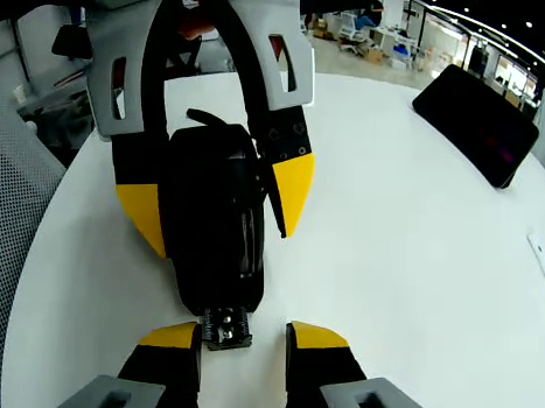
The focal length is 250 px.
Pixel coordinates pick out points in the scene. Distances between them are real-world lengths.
1. What's the spatial distance between point <371, 353> and point <95, 190>?
~28.0 cm
2. Check if point <297, 215> is closer to camera than point <425, 231>.
yes
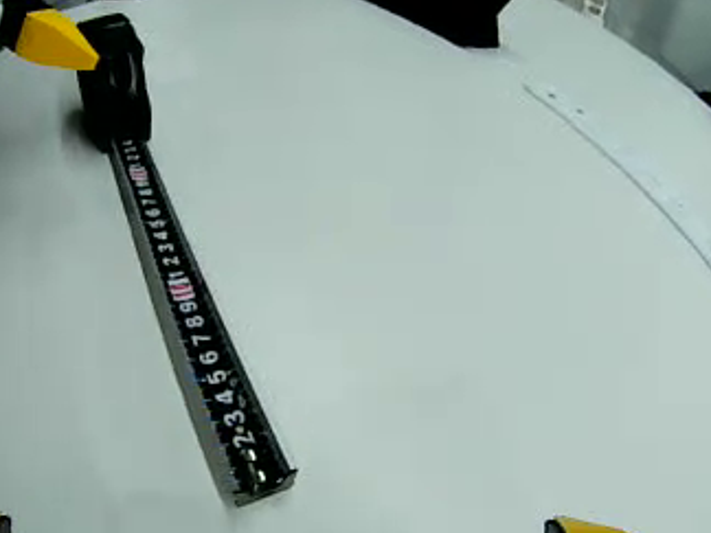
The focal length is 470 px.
3. What's the spatial distance between point <126, 242> and point <1, 101>?
~26.6 cm
4. Check if point <277, 422> is closer to camera than point <595, 194>.
yes
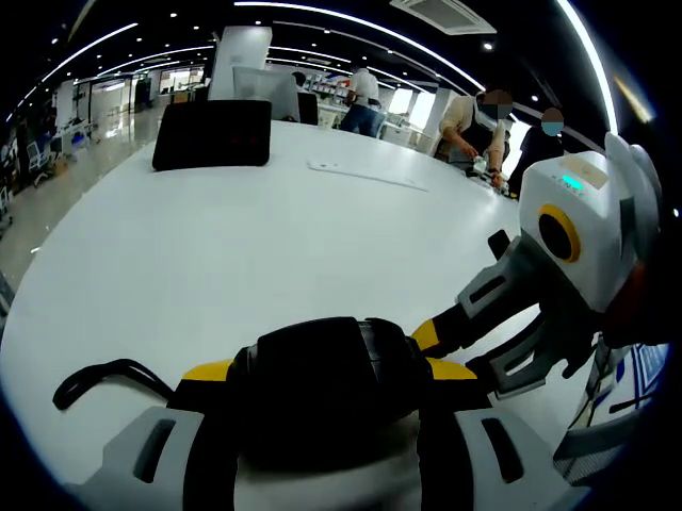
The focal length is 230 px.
5. What's the spatial distance between point <358, 170> and point <404, 72>?
~643.5 cm
6. Check if point <471, 126> is closer to camera than point <188, 329>.
no
